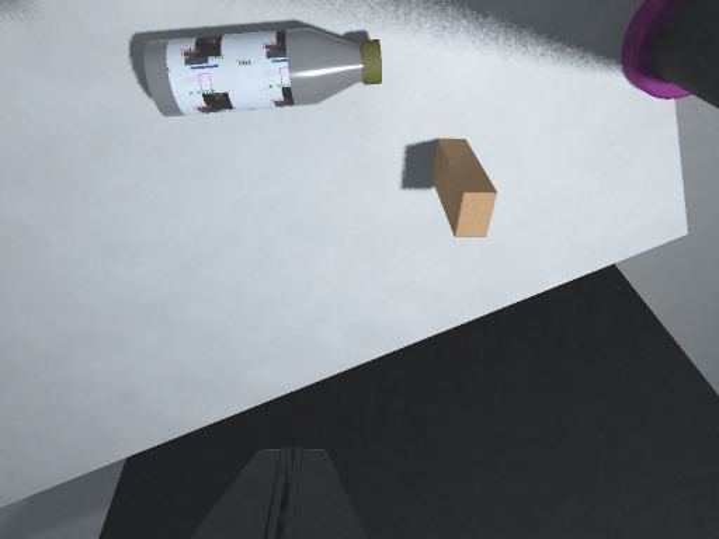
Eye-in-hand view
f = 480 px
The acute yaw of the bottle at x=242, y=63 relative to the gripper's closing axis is 4°.
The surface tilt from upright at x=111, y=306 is 90°.
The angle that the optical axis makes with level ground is 52°.
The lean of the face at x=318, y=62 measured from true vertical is 60°.
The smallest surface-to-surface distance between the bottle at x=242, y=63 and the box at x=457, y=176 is 7.8 cm.
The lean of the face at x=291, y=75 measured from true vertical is 83°.
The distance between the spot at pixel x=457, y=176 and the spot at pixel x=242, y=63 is 17.2 cm.
